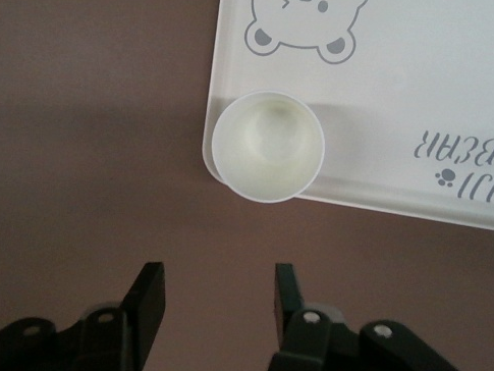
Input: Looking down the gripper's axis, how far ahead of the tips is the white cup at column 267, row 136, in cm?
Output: Roughly 19.1 cm ahead of the tips.
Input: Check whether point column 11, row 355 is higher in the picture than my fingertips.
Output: No.
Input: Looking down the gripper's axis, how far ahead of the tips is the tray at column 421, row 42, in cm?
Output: Roughly 16.9 cm ahead of the tips.
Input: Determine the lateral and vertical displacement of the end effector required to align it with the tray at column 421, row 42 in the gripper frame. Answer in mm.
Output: Aligning the claw with the tray at column 421, row 42 in the end effector's frame takes 156 mm right and 134 mm up.
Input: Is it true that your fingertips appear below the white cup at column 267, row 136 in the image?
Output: Yes.
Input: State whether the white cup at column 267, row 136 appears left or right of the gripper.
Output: Hmm, right.
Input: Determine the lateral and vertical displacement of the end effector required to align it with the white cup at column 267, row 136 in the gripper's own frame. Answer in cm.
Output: It's 3.2 cm right and 5.6 cm up in the gripper's frame.
